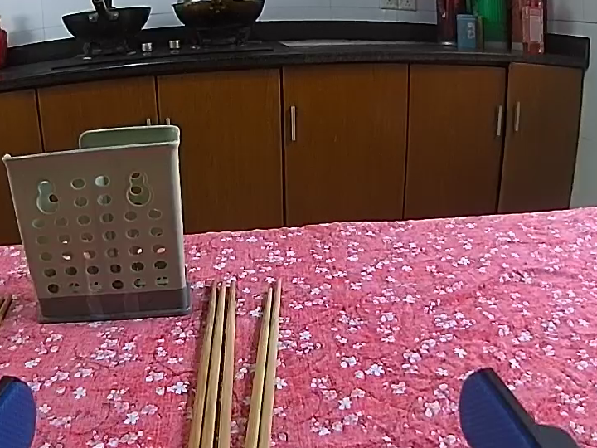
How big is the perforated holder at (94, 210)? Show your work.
Actual size ≈ 15.6 cm
Edges: (90, 130), (103, 319)
Apparent size = √((103 − 90)² + (319 − 130)²) = 189 px
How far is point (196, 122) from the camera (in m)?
1.525
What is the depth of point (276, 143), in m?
1.573
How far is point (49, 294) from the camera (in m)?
0.392
